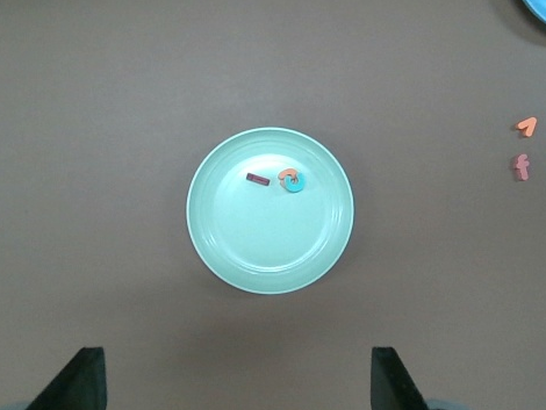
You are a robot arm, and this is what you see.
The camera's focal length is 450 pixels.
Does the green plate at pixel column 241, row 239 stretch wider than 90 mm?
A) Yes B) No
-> A
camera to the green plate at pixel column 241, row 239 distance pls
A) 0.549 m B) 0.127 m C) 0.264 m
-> A
